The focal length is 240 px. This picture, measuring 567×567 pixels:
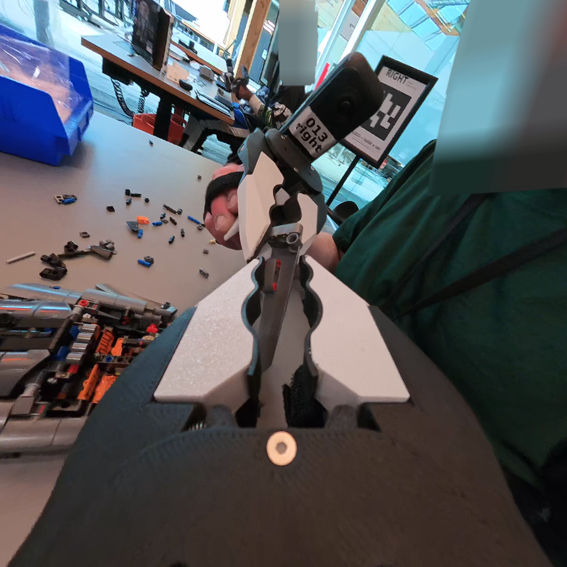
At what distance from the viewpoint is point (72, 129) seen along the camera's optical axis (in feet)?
1.176

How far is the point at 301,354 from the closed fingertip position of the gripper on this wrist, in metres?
0.219

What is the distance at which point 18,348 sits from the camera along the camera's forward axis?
0.494 feet

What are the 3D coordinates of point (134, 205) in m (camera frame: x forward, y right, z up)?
(0.386, -0.241, 0.127)

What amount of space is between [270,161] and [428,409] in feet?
0.623

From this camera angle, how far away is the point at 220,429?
52 millimetres

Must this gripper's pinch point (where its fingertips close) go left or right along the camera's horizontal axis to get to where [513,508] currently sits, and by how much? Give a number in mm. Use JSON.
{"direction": "right", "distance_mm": 43}

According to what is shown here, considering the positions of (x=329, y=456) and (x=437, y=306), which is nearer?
(x=329, y=456)

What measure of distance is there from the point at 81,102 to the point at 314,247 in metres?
0.498

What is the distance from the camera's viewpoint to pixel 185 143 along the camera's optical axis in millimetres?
1786

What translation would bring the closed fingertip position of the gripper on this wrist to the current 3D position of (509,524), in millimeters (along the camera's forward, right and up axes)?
(-109, 40, -59)

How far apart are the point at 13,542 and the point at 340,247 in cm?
48.4

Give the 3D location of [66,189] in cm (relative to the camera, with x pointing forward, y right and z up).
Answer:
(34.1, -31.1, 13.5)

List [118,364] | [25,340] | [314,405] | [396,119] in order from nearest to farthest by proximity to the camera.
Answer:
[25,340]
[118,364]
[314,405]
[396,119]

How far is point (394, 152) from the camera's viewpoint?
12.341 feet

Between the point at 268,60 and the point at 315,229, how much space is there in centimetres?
180.9

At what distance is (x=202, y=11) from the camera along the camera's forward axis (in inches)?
154.98

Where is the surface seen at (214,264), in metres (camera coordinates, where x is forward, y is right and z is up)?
(0.379, -0.109, 0.030)

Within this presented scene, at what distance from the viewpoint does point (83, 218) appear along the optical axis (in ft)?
1.049

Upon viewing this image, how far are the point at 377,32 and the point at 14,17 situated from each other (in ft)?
14.676

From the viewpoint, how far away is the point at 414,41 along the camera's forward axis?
10.465ft

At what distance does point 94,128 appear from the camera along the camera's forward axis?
486mm

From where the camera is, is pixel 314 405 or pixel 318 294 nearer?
pixel 318 294

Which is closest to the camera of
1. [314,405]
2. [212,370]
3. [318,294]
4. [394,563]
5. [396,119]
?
[394,563]

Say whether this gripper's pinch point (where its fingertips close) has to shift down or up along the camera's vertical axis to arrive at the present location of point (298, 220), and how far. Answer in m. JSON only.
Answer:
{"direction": "up", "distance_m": 0.033}

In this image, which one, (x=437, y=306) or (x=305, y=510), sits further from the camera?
(x=437, y=306)

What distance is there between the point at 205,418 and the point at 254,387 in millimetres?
17
